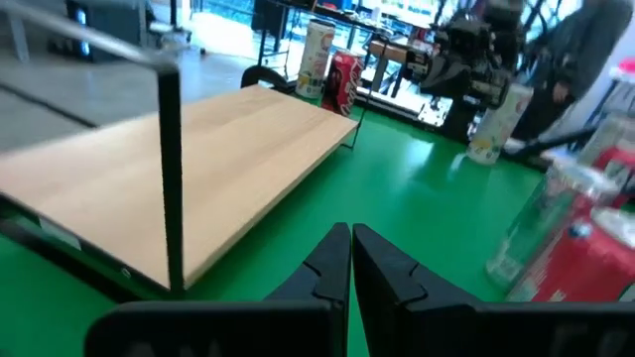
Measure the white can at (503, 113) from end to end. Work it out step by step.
Physical span ≈ 15.2 cm
Endpoints: (477, 160), (519, 86)
Span in the image = √((519 − 477)² + (160 − 86)²) = 85 px
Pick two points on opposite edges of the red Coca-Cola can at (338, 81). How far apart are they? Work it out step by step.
Physical span ≈ 6.4 cm
Endpoints: (326, 78), (357, 86)
Span in the image = √((357 − 326)² + (86 − 78)²) = 32 px
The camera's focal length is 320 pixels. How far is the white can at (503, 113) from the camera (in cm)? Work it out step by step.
Depth = focal length × physical span / span in the image = 320 × 15.2 / 85 = 57.2 cm
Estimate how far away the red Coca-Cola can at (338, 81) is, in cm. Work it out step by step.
Depth = focal length × physical span / span in the image = 320 × 6.4 / 32 = 64.0 cm
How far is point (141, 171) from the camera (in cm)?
28.2
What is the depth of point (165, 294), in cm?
20.5
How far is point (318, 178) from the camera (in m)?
0.450
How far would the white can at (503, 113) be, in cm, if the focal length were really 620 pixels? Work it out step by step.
Depth = focal length × physical span / span in the image = 620 × 15.2 / 85 = 110.9 cm
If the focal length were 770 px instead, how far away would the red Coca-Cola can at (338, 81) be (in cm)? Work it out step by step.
Depth = focal length × physical span / span in the image = 770 × 6.4 / 32 = 154.0 cm
